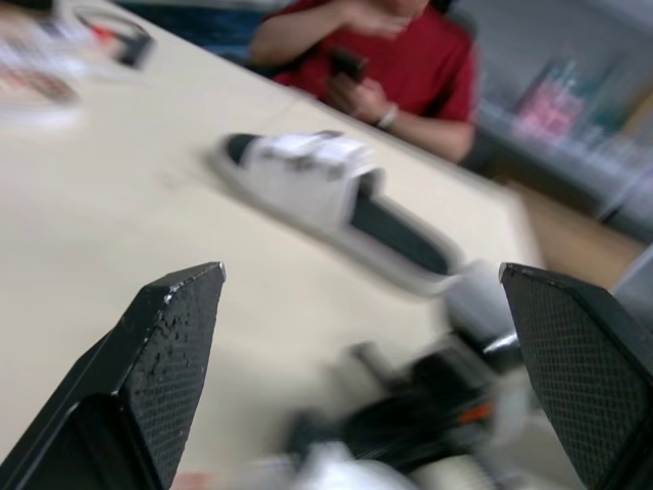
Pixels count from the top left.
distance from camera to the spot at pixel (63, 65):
43.2 cm
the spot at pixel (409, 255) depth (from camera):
36.6 cm
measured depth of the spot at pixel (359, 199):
39.9 cm
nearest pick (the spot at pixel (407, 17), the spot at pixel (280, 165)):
the spot at pixel (280, 165)
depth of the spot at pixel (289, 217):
38.8 cm
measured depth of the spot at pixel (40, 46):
43.5 cm
